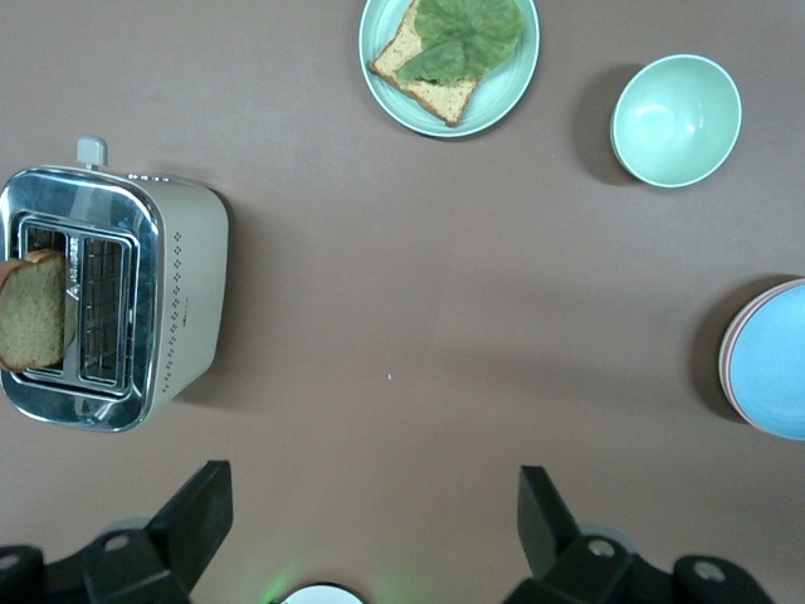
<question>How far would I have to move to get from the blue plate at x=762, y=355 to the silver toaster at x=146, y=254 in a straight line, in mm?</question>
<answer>approx 697 millimetres</answer>
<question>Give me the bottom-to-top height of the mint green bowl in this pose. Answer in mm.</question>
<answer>It's 42 millimetres tall.</answer>
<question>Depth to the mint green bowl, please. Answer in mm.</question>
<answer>Estimated at 551 millimetres.</answer>
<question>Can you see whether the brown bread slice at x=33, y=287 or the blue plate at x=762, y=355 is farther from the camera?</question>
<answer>My answer is the blue plate.</answer>
